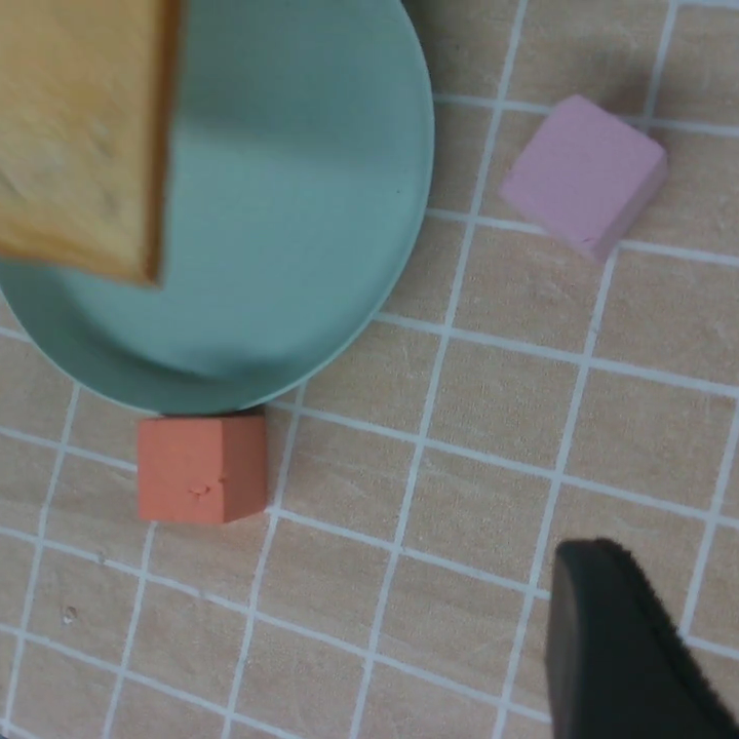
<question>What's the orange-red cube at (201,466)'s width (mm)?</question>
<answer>48 mm.</answer>
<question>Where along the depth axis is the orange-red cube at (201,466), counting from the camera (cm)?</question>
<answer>31.9 cm.</answer>
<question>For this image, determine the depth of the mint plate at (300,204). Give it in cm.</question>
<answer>34.2 cm.</answer>
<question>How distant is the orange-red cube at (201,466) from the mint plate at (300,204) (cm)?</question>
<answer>10.3 cm.</answer>
